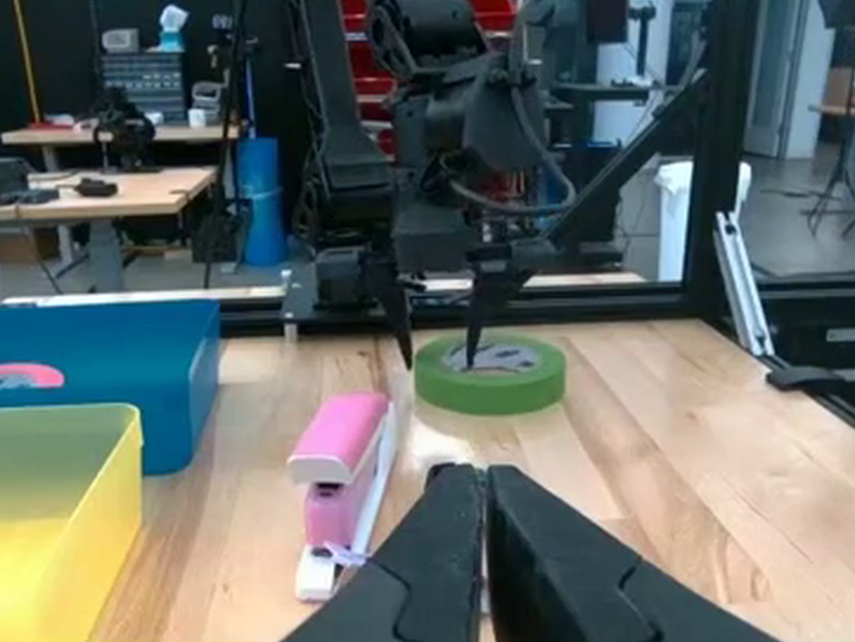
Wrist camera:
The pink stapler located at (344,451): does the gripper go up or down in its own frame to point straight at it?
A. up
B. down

B

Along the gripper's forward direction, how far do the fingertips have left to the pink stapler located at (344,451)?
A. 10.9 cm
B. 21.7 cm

B

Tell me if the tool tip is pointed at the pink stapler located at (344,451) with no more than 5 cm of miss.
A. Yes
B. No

B

